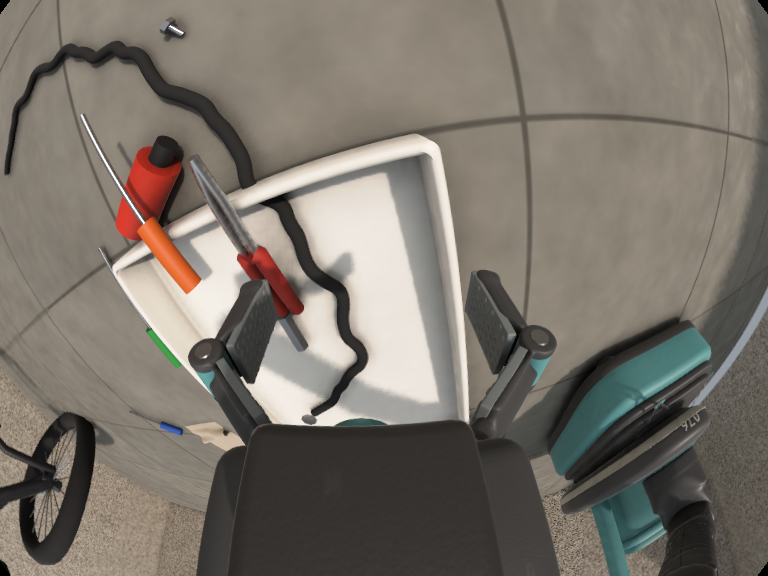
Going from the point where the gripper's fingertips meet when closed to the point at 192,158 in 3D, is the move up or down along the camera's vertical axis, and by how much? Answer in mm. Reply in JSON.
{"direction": "up", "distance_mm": 93}

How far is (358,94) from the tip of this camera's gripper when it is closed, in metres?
0.20

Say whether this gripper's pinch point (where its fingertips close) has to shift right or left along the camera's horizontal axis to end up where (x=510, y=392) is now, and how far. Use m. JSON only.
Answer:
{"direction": "right", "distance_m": 0.045}

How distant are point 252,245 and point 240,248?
0.042 feet

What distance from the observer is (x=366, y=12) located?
170 millimetres

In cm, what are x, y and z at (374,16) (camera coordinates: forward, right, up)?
(17.3, -0.9, 24.5)

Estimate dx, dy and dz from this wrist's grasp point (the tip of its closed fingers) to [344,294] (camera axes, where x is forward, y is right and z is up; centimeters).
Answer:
(18.5, -3.8, -0.4)

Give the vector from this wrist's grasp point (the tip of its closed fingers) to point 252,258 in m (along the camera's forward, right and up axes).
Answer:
(0.103, -0.113, 0.030)

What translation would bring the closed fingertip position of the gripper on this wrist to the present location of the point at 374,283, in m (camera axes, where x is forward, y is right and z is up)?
(0.195, -0.004, 0.008)

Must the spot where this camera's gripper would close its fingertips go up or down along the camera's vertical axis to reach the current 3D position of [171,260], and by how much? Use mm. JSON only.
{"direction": "up", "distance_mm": 28}

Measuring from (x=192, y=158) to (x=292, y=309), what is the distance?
206 millimetres

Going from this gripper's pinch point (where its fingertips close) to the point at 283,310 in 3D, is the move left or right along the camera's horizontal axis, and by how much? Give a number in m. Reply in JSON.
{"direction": "left", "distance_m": 0.114}

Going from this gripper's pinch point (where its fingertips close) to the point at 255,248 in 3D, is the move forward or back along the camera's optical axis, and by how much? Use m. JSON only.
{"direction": "forward", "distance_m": 0.101}

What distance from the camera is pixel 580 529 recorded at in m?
1.28

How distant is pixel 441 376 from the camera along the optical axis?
0.44 meters

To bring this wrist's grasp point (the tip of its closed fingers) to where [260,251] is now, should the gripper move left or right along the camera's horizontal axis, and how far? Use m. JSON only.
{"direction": "left", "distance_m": 0.106}

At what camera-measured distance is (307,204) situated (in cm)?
27.2

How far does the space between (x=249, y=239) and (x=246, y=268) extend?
3.6 cm

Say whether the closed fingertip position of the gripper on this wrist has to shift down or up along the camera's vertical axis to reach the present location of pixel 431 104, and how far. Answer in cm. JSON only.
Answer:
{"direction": "up", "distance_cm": 17.6}

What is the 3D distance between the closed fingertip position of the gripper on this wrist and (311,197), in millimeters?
174
